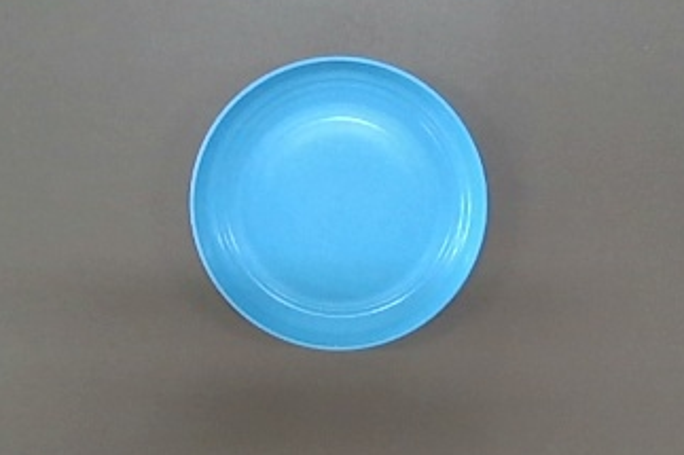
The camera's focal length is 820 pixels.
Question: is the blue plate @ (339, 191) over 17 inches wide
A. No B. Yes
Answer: A. No

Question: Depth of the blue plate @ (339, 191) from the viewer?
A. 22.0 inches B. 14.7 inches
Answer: A. 22.0 inches

